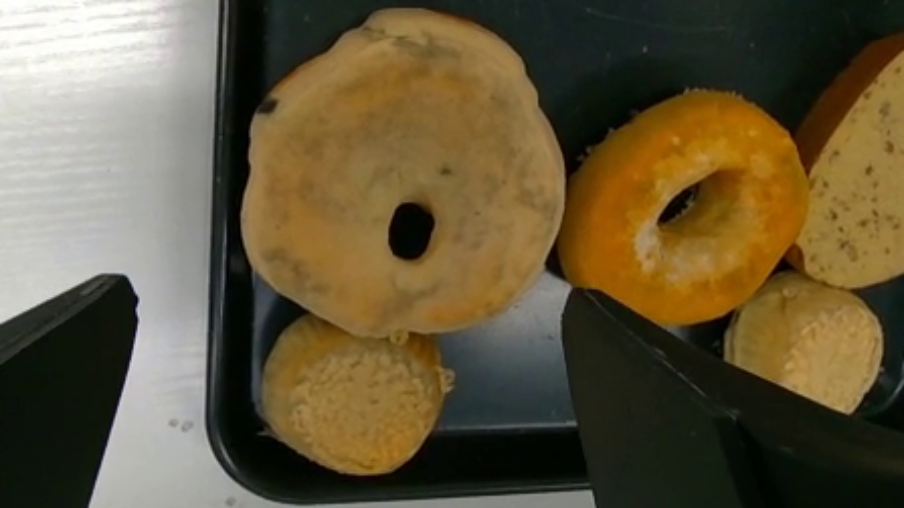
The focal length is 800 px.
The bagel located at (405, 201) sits 26.2 centimeters from the camera.
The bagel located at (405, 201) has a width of 10.2 centimeters.
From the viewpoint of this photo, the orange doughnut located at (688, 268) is 29.5 centimeters away.
